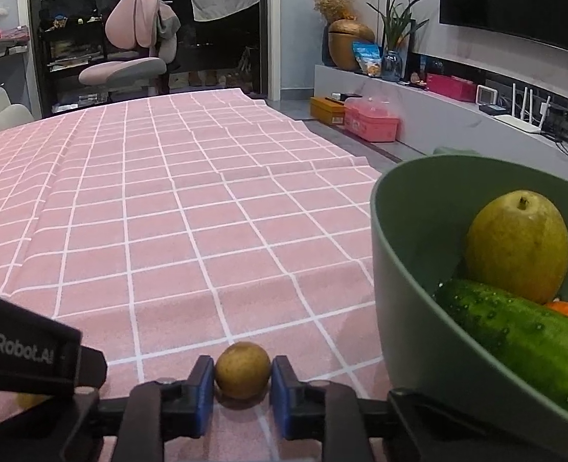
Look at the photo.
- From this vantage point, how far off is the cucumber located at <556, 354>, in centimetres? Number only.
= 8.1
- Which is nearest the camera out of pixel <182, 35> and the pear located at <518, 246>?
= pear located at <518, 246>
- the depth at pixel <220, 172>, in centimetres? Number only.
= 38.3
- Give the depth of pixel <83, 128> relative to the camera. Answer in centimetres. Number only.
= 58.7
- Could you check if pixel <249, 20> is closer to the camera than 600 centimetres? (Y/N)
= Y.
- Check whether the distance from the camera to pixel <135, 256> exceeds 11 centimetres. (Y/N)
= Y.
